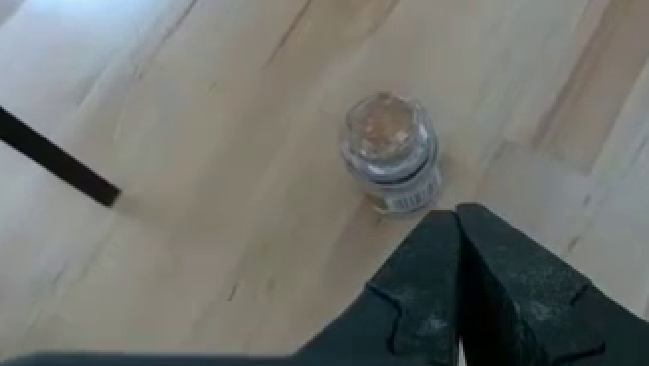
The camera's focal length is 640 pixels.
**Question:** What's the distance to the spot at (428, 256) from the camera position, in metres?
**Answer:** That's 0.084m.

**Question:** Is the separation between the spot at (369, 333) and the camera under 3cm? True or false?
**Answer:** false

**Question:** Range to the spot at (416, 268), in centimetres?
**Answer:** Looks like 8.0cm.

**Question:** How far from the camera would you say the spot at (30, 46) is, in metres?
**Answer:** Roughly 0.402m.

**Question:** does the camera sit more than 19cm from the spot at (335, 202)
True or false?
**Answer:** true

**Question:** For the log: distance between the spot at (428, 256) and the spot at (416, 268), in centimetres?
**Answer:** Best guess: 0.4cm.

